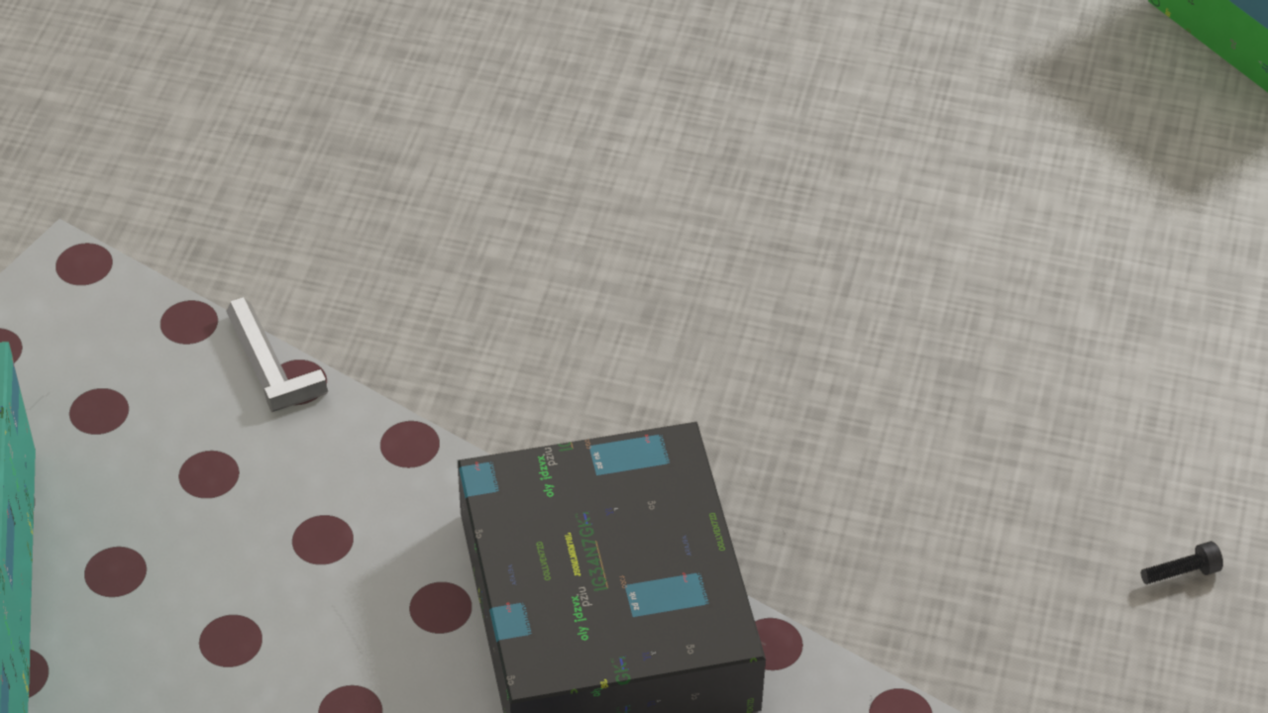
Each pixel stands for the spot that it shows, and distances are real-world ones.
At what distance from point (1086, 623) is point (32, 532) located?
313 millimetres

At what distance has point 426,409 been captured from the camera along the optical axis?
0.878 m

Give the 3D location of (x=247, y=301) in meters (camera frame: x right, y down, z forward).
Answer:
(-0.122, -0.017, 0.897)

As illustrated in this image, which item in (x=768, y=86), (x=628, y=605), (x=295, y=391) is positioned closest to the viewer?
(x=628, y=605)

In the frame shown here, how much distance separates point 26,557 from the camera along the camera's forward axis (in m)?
0.826

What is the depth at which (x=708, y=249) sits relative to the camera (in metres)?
0.922

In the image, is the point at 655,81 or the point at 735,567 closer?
the point at 735,567

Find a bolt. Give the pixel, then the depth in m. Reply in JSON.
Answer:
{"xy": [1200, 560], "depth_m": 0.837}

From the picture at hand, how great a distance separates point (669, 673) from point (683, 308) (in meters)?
0.160

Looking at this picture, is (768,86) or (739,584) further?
(768,86)

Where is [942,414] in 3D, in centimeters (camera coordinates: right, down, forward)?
(9.6, 1.8, 87.9)

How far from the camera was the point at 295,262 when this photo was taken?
916 millimetres

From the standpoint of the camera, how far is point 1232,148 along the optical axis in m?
0.953

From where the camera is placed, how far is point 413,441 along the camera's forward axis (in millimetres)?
869

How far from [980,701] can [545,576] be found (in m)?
0.130

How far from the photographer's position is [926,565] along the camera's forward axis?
84.3 centimetres

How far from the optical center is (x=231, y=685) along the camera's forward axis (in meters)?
0.812

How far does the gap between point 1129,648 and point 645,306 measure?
191 mm
